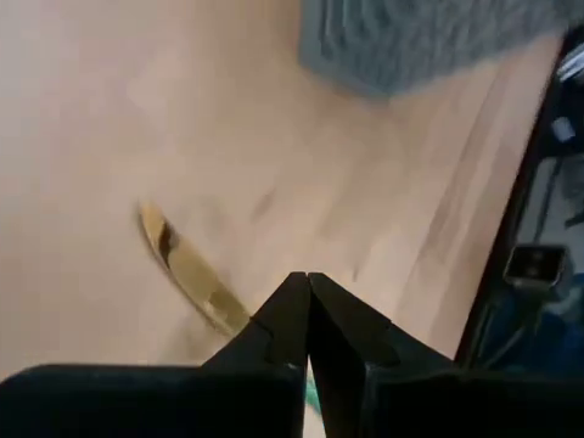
How much farther away does the spot at pixel (427, 99) sit than the spot at pixel (242, 172) in inches? A rough figure will do.
Answer:
5
How much farther away does the spot at pixel (509, 150) sit than the spot at pixel (340, 130) in inches? A rough figure will do.
Answer:
7
How much farther away does the spot at pixel (484, 321) sit than the spot at pixel (17, 24) in inches? A rough figure will do.
Answer:
8
What's the z-distance of the spot at pixel (497, 220) from the camera in inches? A rough figure will do.
Answer:
17
How far apart are the spot at pixel (497, 220) and the spot at pixel (509, 150) in real space, point to point in inches? A rough figure will do.
Answer:
3
